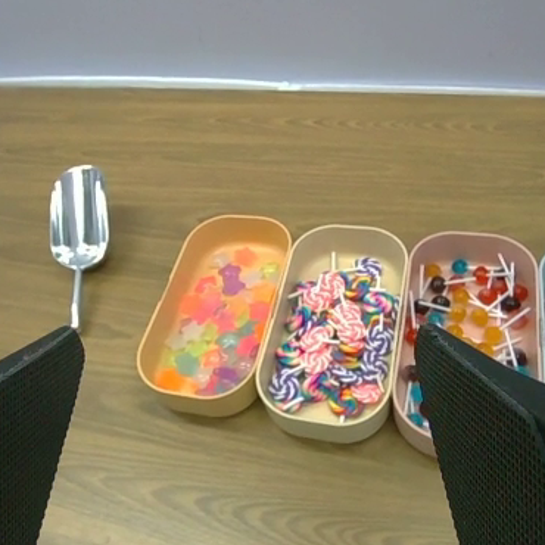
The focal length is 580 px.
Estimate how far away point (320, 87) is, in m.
0.74
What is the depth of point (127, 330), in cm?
54.2
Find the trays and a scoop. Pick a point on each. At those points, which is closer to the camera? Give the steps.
Trays: at (204, 402), depth: about 44.3 cm
Scoop: at (78, 220), depth: about 58.1 cm
Comparison: 44.3 < 58.1
Closer to the camera: trays
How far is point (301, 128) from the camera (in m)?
0.69
